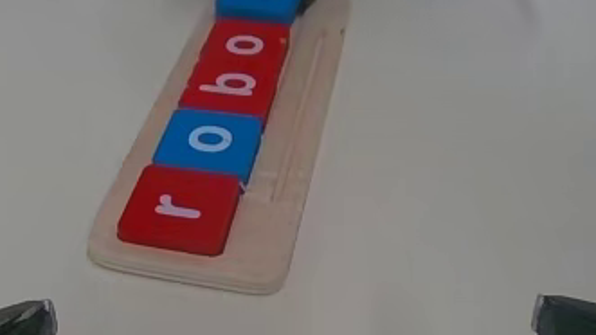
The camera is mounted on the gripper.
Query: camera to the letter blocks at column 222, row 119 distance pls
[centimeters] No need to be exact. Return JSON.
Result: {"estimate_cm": 26}
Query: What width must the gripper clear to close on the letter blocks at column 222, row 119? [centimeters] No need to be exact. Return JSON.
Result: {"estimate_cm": 3}
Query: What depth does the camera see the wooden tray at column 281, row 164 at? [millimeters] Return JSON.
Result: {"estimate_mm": 251}
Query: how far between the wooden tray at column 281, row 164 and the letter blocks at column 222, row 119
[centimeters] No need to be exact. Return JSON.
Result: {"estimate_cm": 3}
